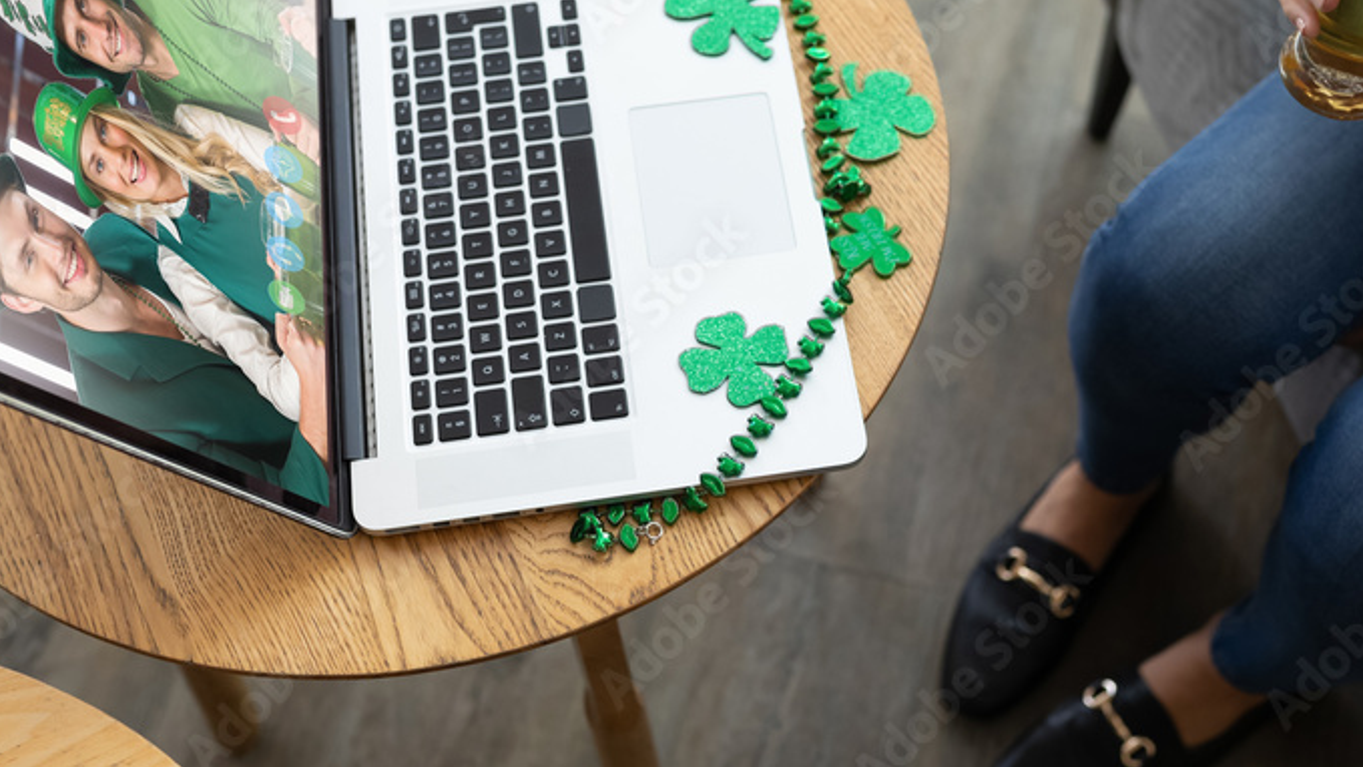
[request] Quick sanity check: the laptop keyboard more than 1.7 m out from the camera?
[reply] No.
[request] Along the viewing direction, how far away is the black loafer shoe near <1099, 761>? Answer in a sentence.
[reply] The depth is 1.44 m.
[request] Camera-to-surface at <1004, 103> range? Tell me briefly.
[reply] Around 1.82 m.
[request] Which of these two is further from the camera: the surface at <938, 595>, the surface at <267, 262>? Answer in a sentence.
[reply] That would be the surface at <938, 595>.
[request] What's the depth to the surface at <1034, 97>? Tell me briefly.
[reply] Maybe 1.82 m.
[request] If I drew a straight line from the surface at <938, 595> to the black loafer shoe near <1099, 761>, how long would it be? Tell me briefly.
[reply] Close to 0.20 m.
